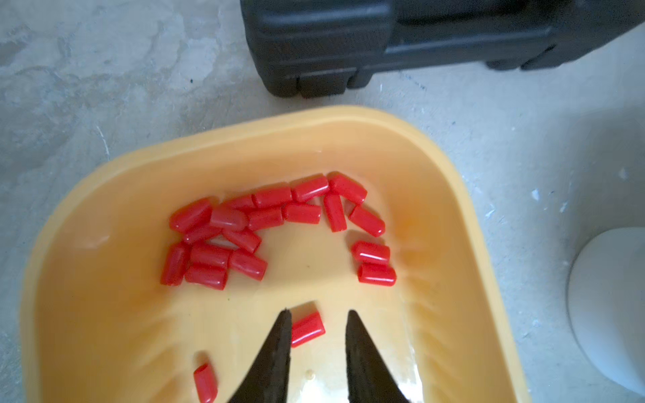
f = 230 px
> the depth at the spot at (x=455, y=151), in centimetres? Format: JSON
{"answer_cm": 16.2}
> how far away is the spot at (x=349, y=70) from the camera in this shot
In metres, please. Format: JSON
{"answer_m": 0.129}
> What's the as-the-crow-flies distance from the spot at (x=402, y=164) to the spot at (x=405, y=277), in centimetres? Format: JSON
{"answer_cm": 7.2}
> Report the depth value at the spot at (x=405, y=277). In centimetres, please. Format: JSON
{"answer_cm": 13.8}
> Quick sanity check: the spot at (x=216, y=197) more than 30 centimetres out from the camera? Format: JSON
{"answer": false}
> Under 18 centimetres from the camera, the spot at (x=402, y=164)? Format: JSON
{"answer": true}
